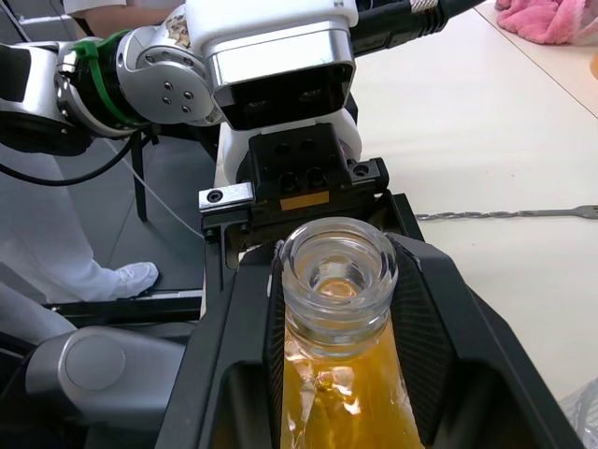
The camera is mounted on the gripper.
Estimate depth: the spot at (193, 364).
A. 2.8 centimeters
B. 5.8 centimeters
B. 5.8 centimeters

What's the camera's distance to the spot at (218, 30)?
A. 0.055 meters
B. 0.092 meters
B. 0.092 meters

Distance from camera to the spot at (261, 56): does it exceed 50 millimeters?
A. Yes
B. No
A. Yes

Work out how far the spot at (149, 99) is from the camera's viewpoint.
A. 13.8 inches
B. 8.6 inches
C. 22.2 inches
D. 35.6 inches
B. 8.6 inches

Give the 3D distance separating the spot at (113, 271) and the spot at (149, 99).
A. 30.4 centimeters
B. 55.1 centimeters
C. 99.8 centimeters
C. 99.8 centimeters

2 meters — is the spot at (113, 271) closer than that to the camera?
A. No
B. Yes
B. Yes

